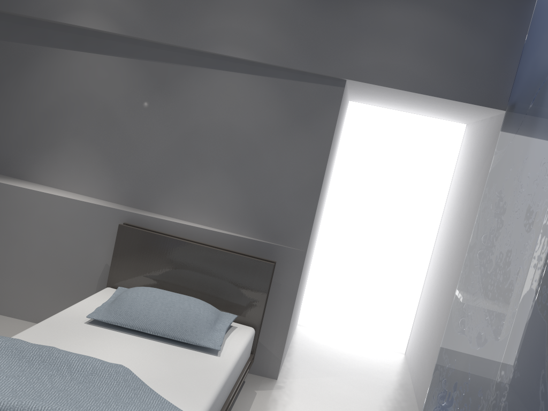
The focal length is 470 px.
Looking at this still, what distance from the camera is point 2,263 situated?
3.19 metres

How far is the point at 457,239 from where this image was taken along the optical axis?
3.25 meters

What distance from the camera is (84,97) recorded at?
126 inches

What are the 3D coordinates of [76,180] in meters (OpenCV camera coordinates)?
(-1.37, -0.17, 3.28)

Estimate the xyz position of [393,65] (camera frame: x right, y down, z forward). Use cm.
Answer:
(71, -83, 283)

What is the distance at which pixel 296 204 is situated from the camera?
303 centimetres

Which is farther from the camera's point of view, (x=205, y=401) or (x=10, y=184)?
(x=10, y=184)

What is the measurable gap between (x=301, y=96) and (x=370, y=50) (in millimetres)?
493

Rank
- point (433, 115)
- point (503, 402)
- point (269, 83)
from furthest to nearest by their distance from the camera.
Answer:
point (433, 115) → point (269, 83) → point (503, 402)

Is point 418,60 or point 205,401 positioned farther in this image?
point 418,60

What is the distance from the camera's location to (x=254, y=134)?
3036 mm

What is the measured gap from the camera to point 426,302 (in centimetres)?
375

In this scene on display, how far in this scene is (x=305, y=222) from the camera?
9.96 feet

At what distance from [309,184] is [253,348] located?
107 cm

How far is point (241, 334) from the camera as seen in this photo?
274cm

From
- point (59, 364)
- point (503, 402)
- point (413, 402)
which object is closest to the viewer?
point (503, 402)

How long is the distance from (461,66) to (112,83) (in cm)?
221

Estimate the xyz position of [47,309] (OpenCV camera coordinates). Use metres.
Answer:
(-1.53, 0.70, 3.21)

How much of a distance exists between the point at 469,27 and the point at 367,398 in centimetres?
242

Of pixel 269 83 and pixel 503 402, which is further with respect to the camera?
pixel 269 83

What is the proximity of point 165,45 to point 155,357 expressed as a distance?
1.95 m

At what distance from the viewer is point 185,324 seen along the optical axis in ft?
8.13

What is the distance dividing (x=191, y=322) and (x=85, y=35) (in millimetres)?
2051
